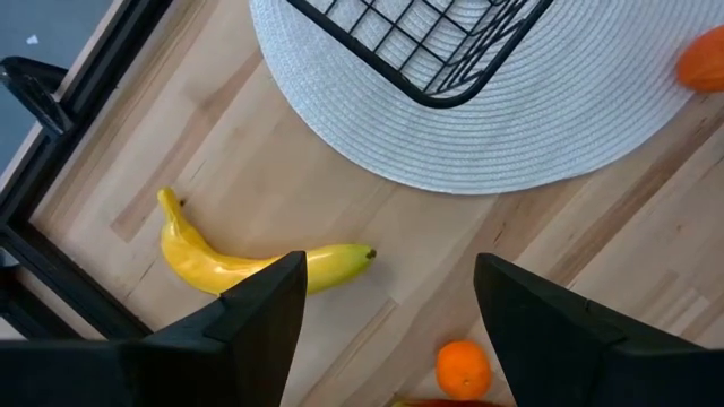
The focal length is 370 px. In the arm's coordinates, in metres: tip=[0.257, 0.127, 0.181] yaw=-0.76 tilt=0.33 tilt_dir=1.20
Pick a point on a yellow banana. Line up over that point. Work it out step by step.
Yellow banana: pixel (212, 270)
Spot straight below the gripper: (408, 218)
Offset right in the image ≈ -0.158 m
Offset up in the image ≈ -0.041 m
Image right, in the arm's axes = (cos(yaw), sin(yaw)) = (cos(-0.76), sin(-0.76)) = (0.725, -0.689)
Image up, in the arm's axes = (-sin(yaw), cos(yaw)) = (0.689, 0.725)
Move = offset right * image right + offset up * image up = -0.158 * (0.725, -0.689) + (-0.041) * (0.689, 0.725) = (-0.143, 0.079) m
Target = tip + move = (0.257, 0.127) + (-0.143, 0.079) = (0.114, 0.206) m
Distance to move = sqrt((-0.143)^2 + 0.079^2) = 0.163 m
Already lined up (within 0.02 m)? 0.163 >= 0.02, so no
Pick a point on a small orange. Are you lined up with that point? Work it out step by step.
Small orange: pixel (464, 373)
Spot straight below the gripper: (408, 218)
Offset right in the image ≈ 0.044 m
Offset up in the image ≈ -0.119 m
Image right, in the arm's axes = (cos(yaw), sin(yaw)) = (cos(-0.76), sin(-0.76)) = (0.725, -0.689)
Image up, in the arm's axes = (-sin(yaw), cos(yaw)) = (0.689, 0.725)
Move = offset right * image right + offset up * image up = 0.044 * (0.725, -0.689) + (-0.119) * (0.689, 0.725) = (-0.050, -0.117) m
Target = tip + move = (0.257, 0.127) + (-0.050, -0.117) = (0.207, 0.010) m
Distance to move = sqrt((-0.050)^2 + (-0.117)^2) = 0.127 m
Lined up (within 0.02 m)? 0.127 >= 0.02, so no
